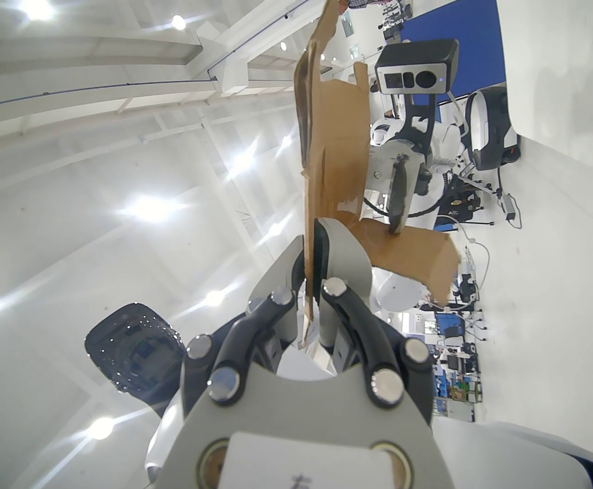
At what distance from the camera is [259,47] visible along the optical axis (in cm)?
422.8

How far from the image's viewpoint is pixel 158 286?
388.5cm

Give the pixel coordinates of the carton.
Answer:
[341, 138]

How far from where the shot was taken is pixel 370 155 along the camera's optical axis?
0.784ft

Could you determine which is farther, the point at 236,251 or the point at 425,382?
the point at 236,251

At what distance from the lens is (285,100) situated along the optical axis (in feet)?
20.728

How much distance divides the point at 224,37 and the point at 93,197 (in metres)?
3.765

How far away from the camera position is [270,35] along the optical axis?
13.396ft

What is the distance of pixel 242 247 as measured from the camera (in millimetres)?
5132

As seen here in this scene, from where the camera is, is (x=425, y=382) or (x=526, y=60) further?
(x=526, y=60)

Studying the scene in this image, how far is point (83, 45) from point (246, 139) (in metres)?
3.162

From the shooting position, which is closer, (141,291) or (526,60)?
(526,60)

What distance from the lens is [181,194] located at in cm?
426.3

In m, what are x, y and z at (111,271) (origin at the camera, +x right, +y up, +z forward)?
(-3.042, -0.583, 3.366)

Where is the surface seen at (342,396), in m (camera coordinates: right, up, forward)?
(0.010, -0.041, 0.056)

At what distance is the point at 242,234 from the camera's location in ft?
16.791

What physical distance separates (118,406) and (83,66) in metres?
5.108

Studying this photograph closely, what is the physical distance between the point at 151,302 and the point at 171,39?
178.74 inches
